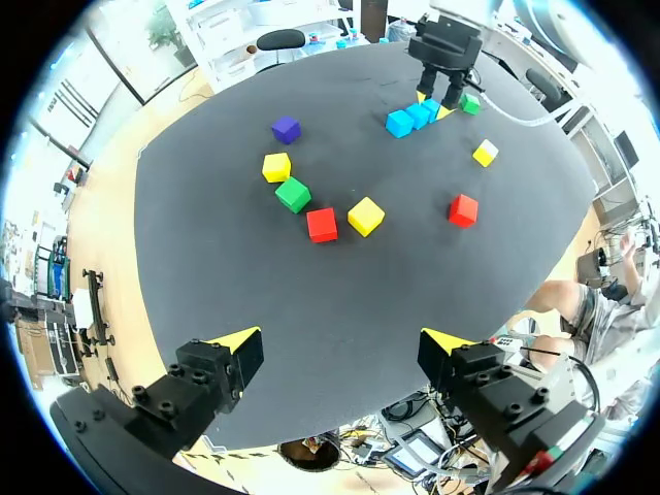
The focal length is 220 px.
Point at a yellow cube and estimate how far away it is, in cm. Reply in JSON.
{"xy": [365, 216], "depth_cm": 24.0}
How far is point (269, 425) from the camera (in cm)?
21.5
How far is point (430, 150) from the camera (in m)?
0.294
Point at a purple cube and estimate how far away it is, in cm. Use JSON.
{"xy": [287, 128], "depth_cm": 27.6}
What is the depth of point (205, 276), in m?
0.262
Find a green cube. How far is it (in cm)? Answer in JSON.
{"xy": [292, 193], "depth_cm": 25.0}
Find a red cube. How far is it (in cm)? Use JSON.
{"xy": [322, 224], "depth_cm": 24.0}
